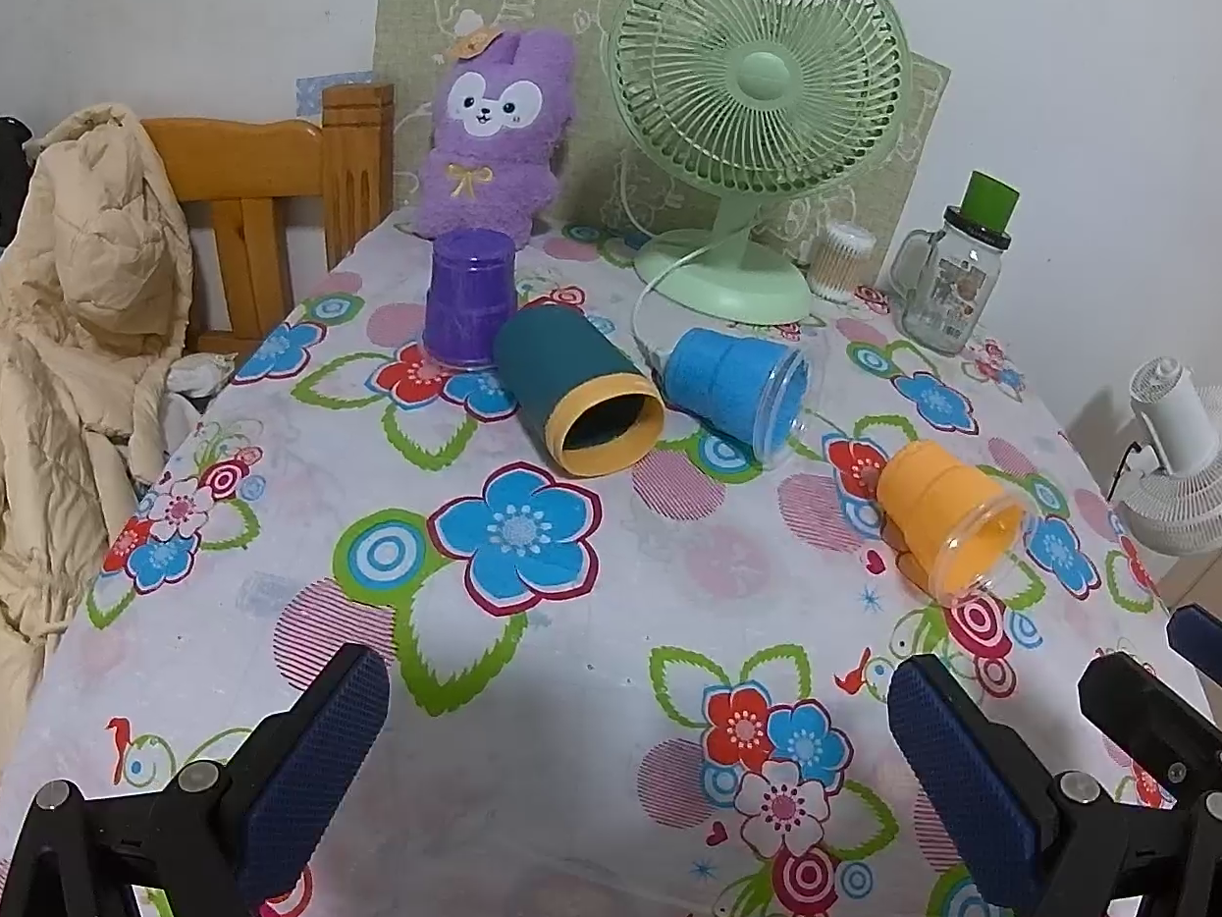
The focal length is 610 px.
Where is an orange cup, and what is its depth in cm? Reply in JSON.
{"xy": [951, 515], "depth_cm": 27.7}
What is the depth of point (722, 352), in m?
0.347
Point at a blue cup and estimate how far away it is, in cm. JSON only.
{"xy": [733, 385], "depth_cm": 33.8}
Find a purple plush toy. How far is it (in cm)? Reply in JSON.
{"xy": [494, 130], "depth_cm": 45.7}
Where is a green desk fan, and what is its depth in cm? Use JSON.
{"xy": [749, 116], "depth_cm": 35.1}
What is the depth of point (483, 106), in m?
0.451
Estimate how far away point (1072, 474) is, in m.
0.438
